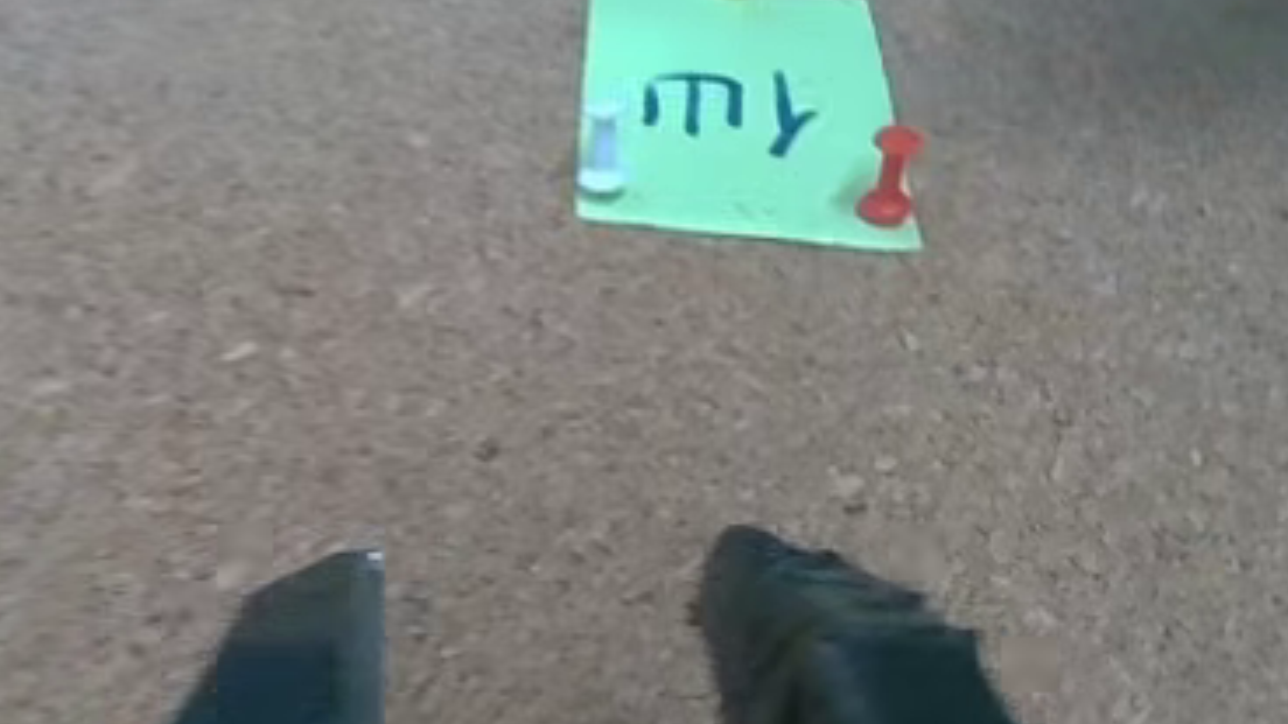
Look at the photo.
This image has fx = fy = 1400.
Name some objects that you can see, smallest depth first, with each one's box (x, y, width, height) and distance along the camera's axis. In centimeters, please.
red push pin: [858, 122, 66, 105], 20.0 cm
white push pin: [578, 101, 48, 98], 20.1 cm

